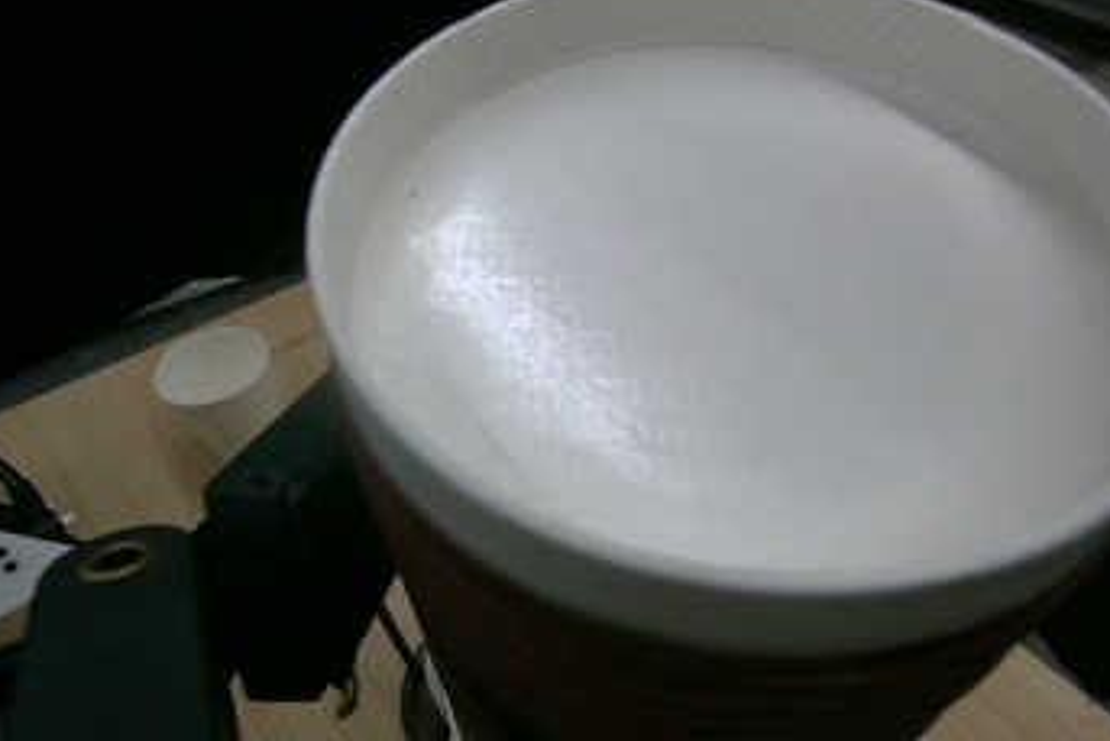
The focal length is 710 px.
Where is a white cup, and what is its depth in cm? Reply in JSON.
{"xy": [211, 376], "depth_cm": 51.3}
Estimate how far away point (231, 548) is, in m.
0.067
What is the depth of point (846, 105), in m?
0.090
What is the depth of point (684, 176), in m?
0.083
